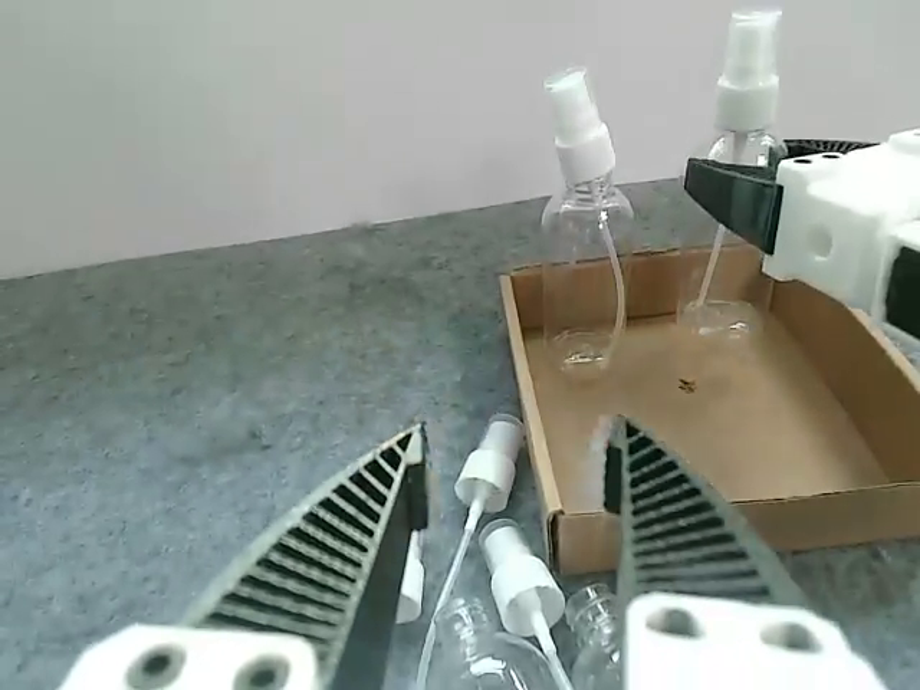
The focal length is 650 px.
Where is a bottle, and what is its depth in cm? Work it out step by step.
Pixel: (585, 223)
Opposite edges: (542, 222), (631, 222)
Size in pixels = 631 - 542 = 89 px
Physical size ≈ 3.9 cm
Distance from the camera = focal length × physical size / size in pixels = 650 × 3.9 / 89 = 28.5 cm
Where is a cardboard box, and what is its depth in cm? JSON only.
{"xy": [797, 420], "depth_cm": 29.3}
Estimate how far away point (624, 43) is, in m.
0.42
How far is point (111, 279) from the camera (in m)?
0.45
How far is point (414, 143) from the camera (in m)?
0.44
